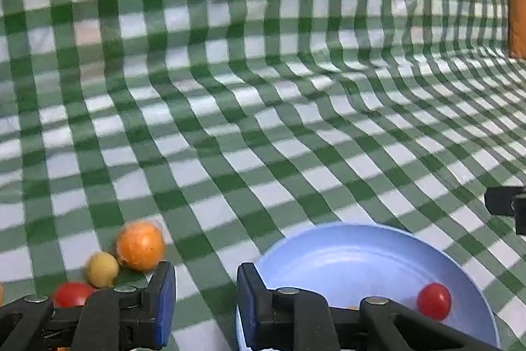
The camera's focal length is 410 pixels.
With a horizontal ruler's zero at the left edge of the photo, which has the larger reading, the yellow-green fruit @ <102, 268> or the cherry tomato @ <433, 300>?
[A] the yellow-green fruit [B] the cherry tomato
B
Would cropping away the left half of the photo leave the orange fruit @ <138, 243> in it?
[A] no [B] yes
A
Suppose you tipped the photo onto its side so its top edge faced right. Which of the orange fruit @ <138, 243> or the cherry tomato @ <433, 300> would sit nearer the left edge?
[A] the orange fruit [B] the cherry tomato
B
